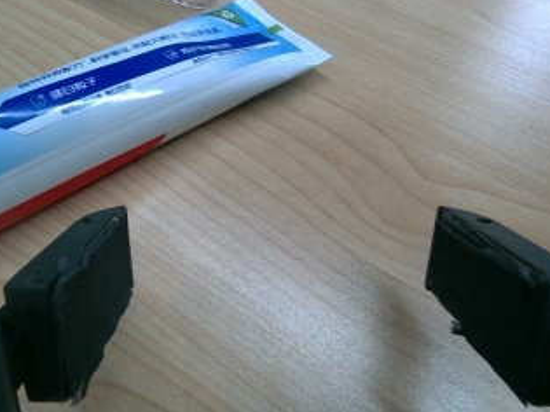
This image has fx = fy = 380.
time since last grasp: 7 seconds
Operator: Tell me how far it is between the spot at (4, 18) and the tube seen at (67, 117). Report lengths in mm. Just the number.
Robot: 126
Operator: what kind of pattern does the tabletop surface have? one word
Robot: woodgrain
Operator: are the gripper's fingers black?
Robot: yes, both of the gripper's fingers are black.
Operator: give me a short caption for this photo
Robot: a blue, white and red tube lies on a wooden table in front of an open black gripper.
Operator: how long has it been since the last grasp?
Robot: 7 seconds
